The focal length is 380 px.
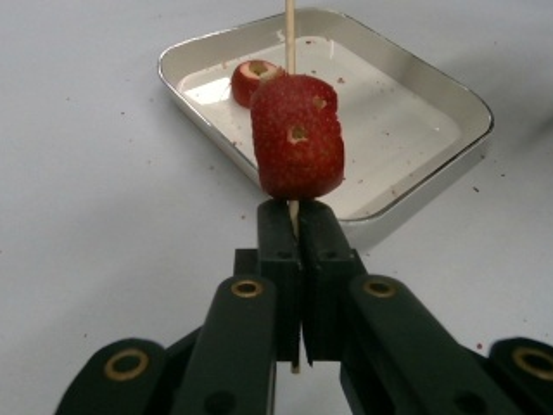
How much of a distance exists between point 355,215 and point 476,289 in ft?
0.195

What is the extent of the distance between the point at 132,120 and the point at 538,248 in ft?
0.698

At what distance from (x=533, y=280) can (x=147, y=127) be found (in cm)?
19.8

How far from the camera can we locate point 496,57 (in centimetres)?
30.3

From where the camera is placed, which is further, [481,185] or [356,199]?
[481,185]

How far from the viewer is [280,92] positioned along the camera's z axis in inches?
3.01

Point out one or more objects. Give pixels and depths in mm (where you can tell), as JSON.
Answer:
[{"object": "thin wooden skewer", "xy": [287, 33]}, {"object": "tray floor", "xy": [396, 111], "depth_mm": 233}, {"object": "shallow white tray", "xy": [438, 163]}]

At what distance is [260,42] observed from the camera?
0.815 ft

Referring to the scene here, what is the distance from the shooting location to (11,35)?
0.740 feet

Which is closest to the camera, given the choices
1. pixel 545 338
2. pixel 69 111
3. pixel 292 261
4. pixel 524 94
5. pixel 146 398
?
pixel 146 398

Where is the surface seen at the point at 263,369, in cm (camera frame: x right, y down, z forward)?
(-0.2, 2.1, 4.9)

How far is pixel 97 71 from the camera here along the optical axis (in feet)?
0.709

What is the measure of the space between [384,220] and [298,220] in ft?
0.348

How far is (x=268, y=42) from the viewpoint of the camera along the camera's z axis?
0.253 m

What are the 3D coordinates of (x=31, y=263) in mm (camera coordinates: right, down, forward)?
(-95, 22, 139)

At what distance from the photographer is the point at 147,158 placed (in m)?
0.181

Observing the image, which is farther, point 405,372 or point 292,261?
point 292,261

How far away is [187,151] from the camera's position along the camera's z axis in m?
0.188
